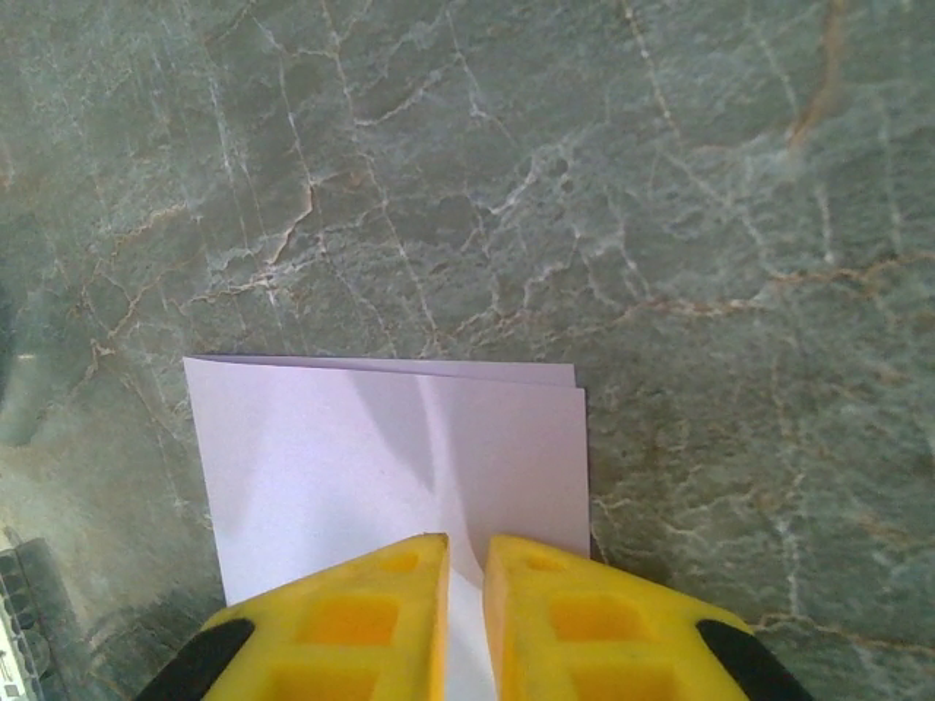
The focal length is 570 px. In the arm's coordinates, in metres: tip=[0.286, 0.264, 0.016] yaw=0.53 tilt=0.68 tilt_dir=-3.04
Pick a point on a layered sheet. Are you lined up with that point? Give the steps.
Layered sheet: at (365, 453)
Going straight down, the gripper lands at: (480, 556)
Error right in the picture ≈ -0.025 m
Error up in the picture ≈ 0.012 m
Picture right, in the arm's axes = (cos(yaw), sin(yaw)) = (cos(0.53), sin(0.53)) = (0.863, 0.506)
Picture up, in the arm's axes = (-sin(yaw), cos(yaw)) = (-0.506, 0.863)
Move = error right · picture right + error up · picture up = -0.025 · (0.863, 0.506) + 0.012 · (-0.506, 0.863) = (-0.028, -0.002) m
Goal = tip + move = (0.286, 0.264) + (-0.028, -0.002) = (0.258, 0.262) m
Distance to move = √((-0.028)² + (-0.002)²) = 0.028 m
Lined up (within 0.02 m)? 0.028 ≥ 0.02, so no
